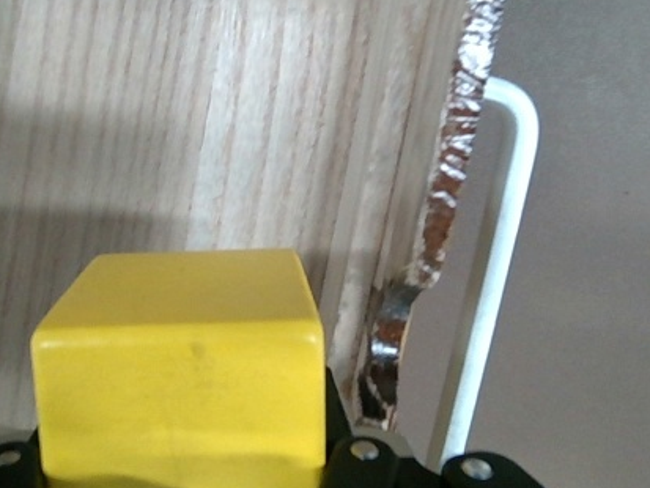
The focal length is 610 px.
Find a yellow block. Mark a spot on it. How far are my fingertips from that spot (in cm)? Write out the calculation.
Where the fingertips would meet: at (201, 395), depth ≈ 16.4 cm
Yellow block: at (180, 361), depth ≈ 11.1 cm
Ahead = object depth - fingertip depth = 11.1 - 16.4 = -5.3 cm
Right of the fingertips ≈ 0.0 cm
Down from the fingertips ≈ -2.6 cm
Straight-line distance = √(ahead² + right² + down²) = √((-5.3)² + 0.0² + (-2.6)²) = 5.9 cm
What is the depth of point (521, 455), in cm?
35.6
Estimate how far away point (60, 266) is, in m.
0.233
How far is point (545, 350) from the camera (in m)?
0.347
